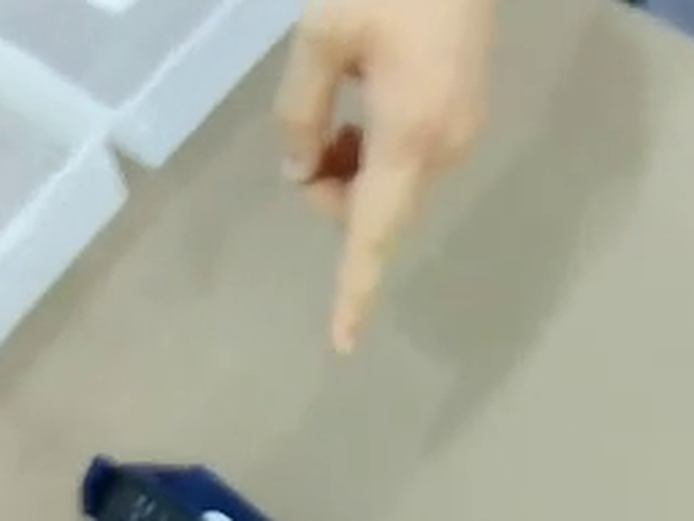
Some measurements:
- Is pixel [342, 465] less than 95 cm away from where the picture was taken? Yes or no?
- Yes.
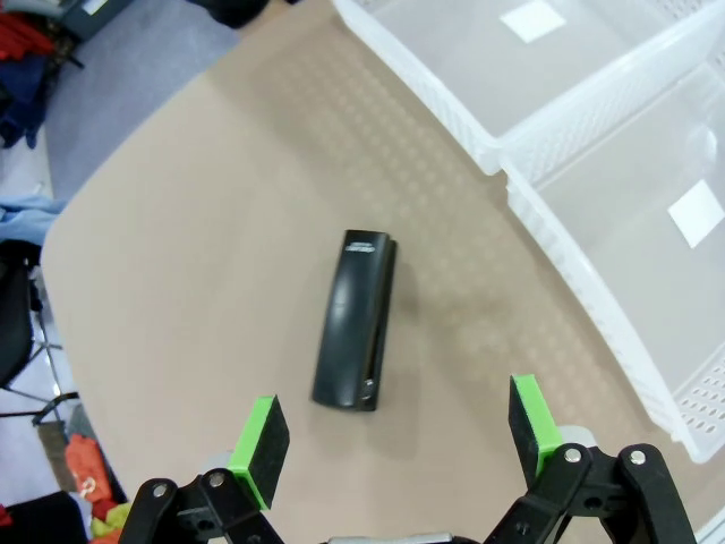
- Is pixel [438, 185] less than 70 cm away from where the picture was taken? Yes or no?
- Yes.
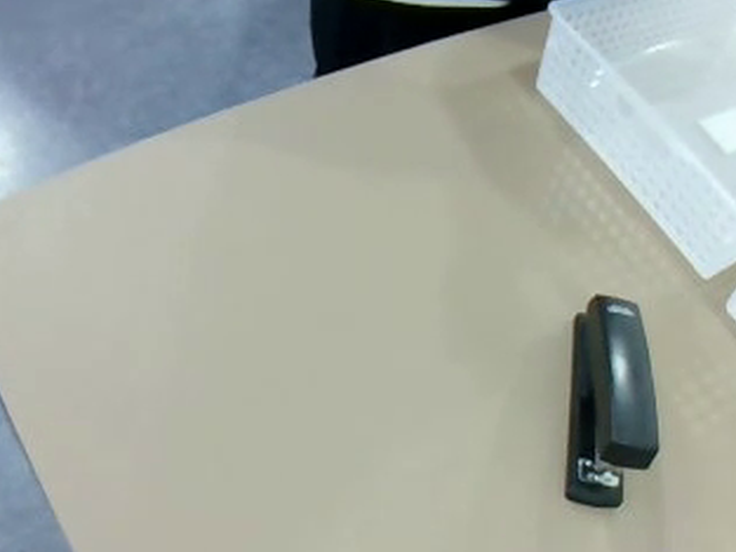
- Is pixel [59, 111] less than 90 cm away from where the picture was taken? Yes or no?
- No.
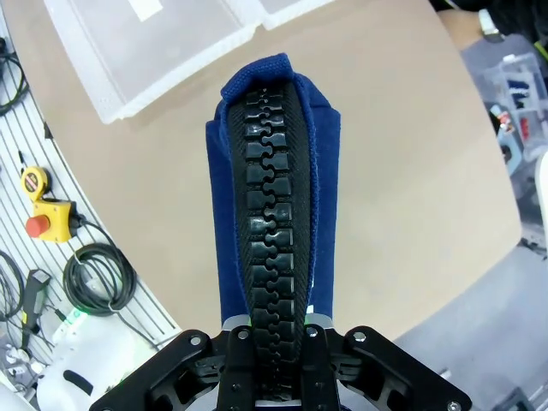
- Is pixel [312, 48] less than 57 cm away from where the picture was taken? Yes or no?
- Yes.
